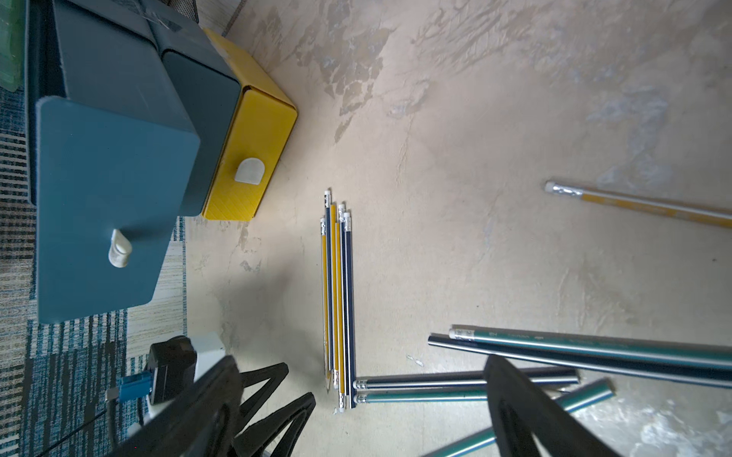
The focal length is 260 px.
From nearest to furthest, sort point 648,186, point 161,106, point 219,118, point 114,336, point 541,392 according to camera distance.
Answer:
point 541,392, point 648,186, point 161,106, point 219,118, point 114,336

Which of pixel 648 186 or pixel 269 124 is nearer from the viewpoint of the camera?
pixel 648 186

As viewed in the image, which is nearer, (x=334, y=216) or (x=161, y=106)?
(x=161, y=106)

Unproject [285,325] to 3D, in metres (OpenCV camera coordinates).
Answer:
(-0.105, 0.128, 0.354)

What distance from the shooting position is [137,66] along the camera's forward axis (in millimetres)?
188

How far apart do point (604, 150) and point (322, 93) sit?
0.279 metres

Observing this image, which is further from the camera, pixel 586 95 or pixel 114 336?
pixel 114 336

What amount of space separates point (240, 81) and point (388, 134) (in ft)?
0.591

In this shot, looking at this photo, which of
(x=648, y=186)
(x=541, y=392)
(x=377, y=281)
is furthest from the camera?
(x=377, y=281)

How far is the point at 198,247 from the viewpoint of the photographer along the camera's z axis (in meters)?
0.590

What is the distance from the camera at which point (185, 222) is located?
66.6 cm

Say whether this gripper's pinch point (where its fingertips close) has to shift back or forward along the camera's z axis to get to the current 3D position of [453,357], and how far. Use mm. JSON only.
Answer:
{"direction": "forward", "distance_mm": 108}

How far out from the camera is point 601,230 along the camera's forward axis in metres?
0.150

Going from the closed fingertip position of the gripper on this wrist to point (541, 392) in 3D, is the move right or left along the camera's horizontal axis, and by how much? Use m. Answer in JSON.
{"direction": "right", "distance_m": 0.052}

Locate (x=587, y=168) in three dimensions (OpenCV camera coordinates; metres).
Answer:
(0.137, -0.032, 0.155)

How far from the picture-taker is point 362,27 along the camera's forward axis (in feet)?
0.918

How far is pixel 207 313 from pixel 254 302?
208 millimetres

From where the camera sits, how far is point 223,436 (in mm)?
85

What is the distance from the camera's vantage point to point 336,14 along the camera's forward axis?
1.016 ft

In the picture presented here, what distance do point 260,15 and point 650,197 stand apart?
0.546m

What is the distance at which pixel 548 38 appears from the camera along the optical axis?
17.1 centimetres

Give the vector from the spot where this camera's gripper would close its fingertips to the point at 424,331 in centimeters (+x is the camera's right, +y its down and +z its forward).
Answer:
(5.3, 3.4, 12.5)

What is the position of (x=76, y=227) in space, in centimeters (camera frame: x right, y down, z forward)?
(-18.9, 0.1, 17.1)

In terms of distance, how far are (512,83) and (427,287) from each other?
157 millimetres

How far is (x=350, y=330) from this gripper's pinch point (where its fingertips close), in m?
0.186

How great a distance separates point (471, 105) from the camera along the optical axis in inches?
7.95

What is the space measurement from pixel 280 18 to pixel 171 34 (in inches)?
7.18
